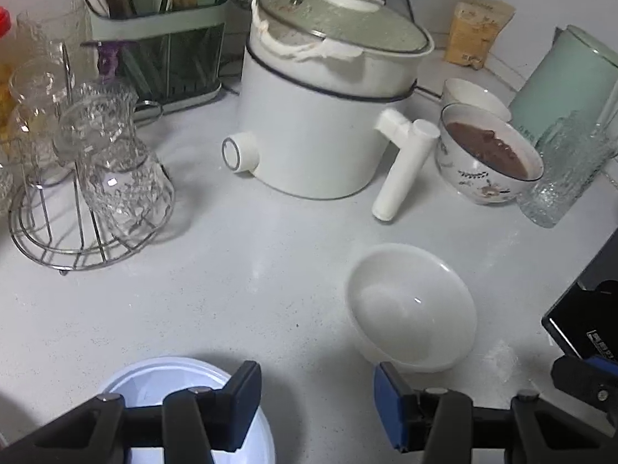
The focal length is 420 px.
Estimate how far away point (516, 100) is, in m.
0.590
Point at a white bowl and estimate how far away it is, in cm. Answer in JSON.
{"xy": [409, 308], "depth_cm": 37.8}
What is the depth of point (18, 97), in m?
0.259
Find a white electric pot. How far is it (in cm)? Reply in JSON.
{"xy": [308, 142], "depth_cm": 36.7}
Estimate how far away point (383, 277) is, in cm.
37.0
